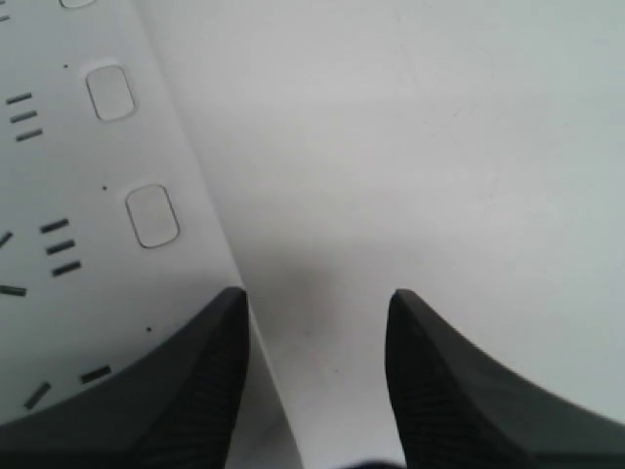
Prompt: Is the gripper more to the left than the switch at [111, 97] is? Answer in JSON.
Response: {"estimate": false}

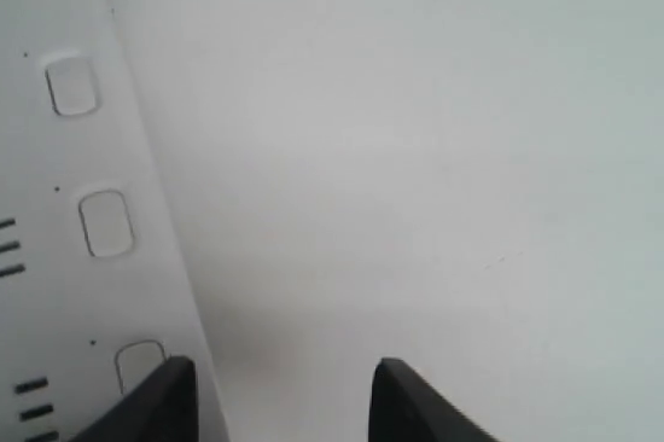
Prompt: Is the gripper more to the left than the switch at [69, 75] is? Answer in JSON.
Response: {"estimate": false}

